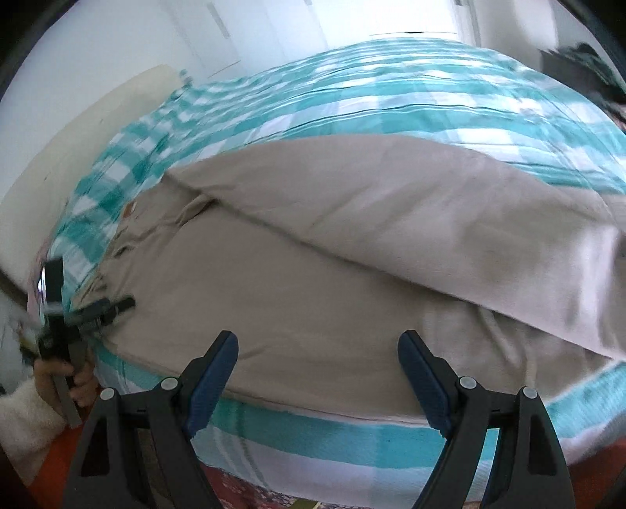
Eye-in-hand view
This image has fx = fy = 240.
estimated depth of the surface at (381, 324)	125 mm.
estimated depth of the surface at (432, 424)	66 mm.
estimated depth of the surface at (294, 385)	114 mm.
estimated depth of the surface at (290, 443)	106 mm.
estimated depth of the surface at (323, 356)	121 mm.
estimated depth of the surface at (366, 117)	330 mm.
